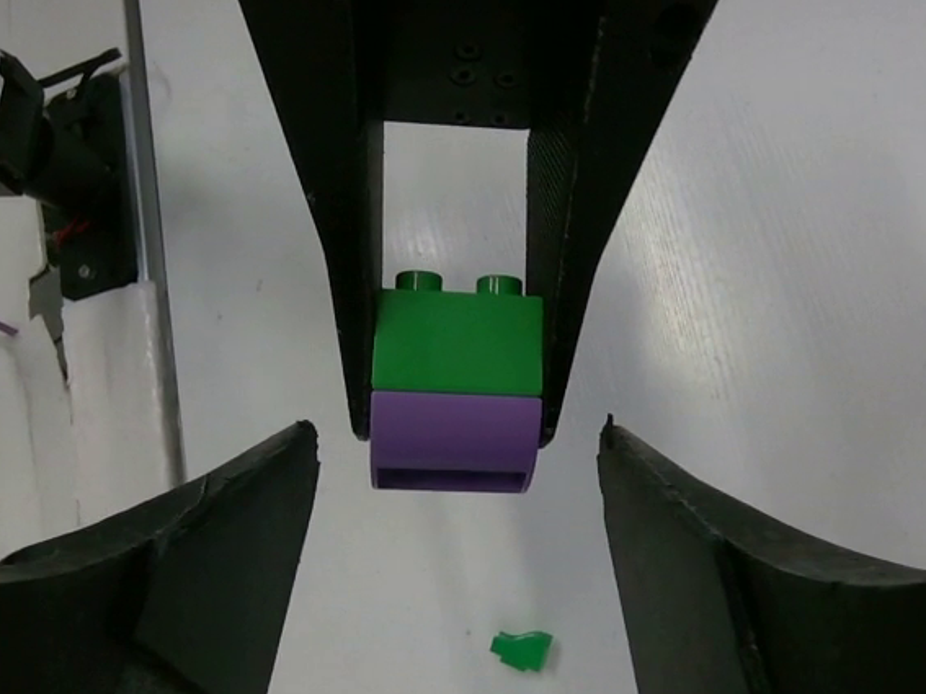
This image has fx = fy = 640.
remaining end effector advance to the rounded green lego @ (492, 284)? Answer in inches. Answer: 0.4
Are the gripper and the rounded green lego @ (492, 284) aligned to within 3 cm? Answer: No
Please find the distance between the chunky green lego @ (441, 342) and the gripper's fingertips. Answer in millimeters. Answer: 37
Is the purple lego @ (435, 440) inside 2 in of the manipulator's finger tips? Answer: Yes
